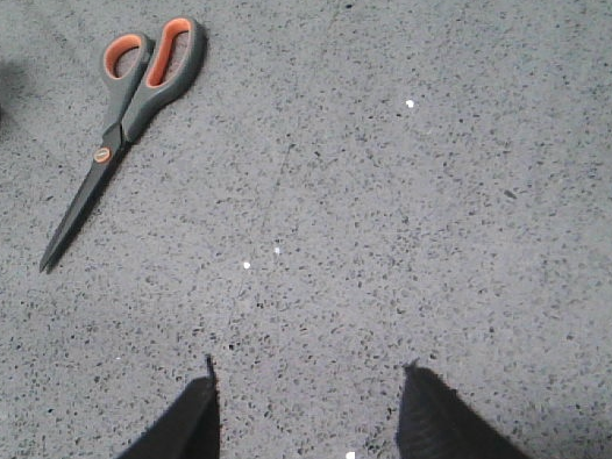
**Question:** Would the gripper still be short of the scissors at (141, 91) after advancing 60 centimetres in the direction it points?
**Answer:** no

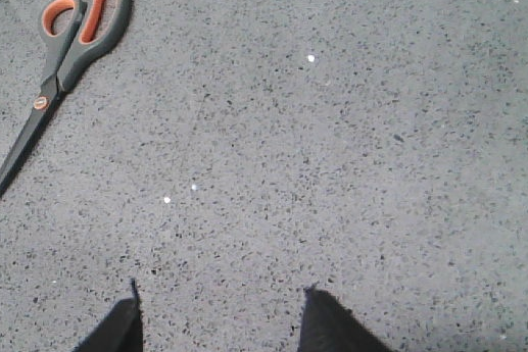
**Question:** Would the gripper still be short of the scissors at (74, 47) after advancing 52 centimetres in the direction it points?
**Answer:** no

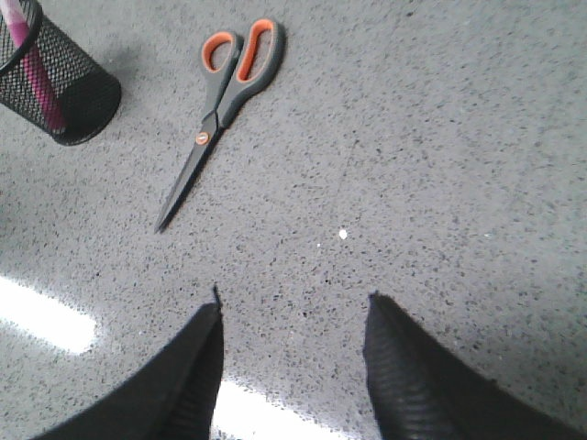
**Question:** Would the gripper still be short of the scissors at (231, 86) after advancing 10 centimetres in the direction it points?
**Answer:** yes

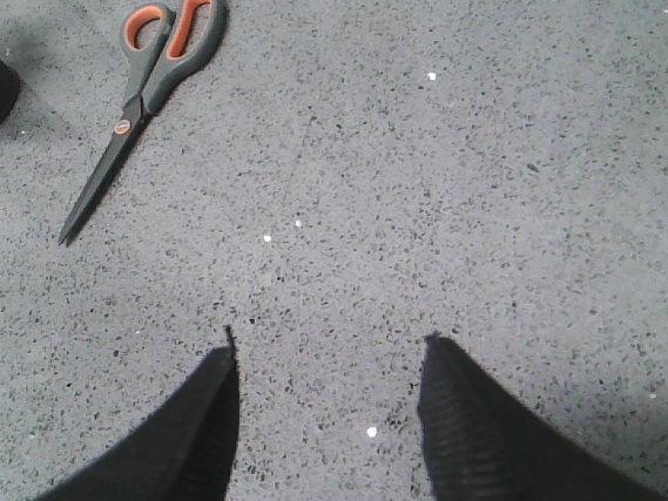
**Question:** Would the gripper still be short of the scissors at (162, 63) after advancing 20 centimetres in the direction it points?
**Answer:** yes

